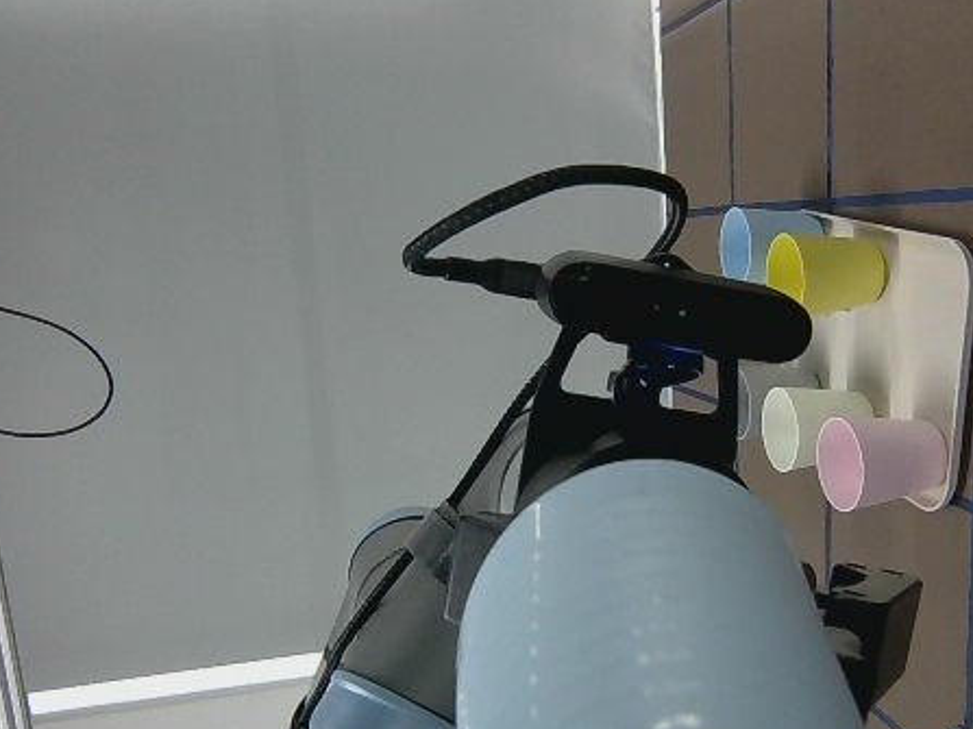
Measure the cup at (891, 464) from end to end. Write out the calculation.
Physical size ~ 10.3 cm
Edges: (819, 464), (947, 464)
Apparent size = 947 - 819 = 128 px
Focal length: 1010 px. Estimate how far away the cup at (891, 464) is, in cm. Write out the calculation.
Distance from the camera = focal length * physical size / apparent size = 1010 * 10.3 / 128 = 81.3 cm
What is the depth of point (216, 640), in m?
2.184
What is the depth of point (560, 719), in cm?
13.5
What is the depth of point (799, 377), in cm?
103.4
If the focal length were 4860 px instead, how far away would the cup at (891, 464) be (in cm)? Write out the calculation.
Distance from the camera = focal length * physical size / apparent size = 4860 * 10.3 / 128 = 391.1 cm
